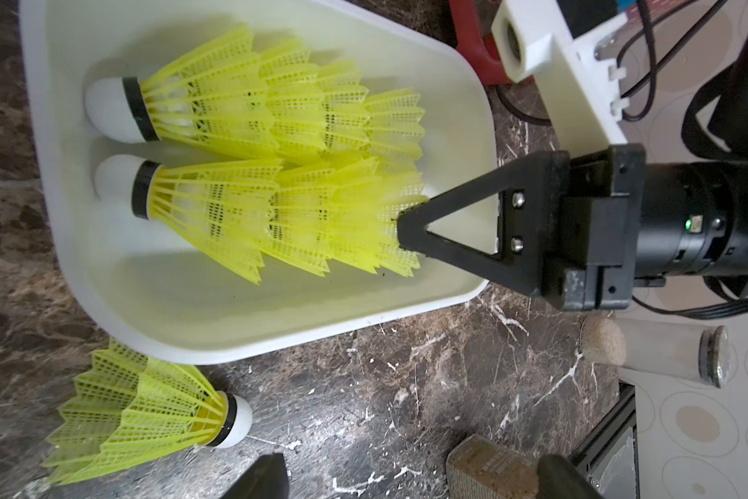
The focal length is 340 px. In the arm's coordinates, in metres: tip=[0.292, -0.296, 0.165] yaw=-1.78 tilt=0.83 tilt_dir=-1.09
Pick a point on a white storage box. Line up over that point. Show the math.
White storage box: pixel (101, 25)
Going straight down, the gripper lands at: (253, 368)
Gap right in the picture ≈ -0.072 m
Gap up in the picture ≈ 0.153 m
Picture right, in the arm's axes = (cos(yaw), sin(yaw)) = (cos(-1.78), sin(-1.78)) = (-0.208, -0.978)
Picture up, in the arm's axes = (-sin(yaw), cos(yaw)) = (0.978, -0.208)
Move = gap right * picture right + gap up * picture up = -0.072 * (-0.208, -0.978) + 0.153 * (0.978, -0.208) = (0.165, 0.039) m
Target = tip + move = (0.292, -0.296) + (0.165, 0.039) = (0.457, -0.257) m
Length of the move = sqrt(0.165^2 + 0.039^2) = 0.170 m
Lined up before the move (within 0.02 m)? 0.170 >= 0.02, so no
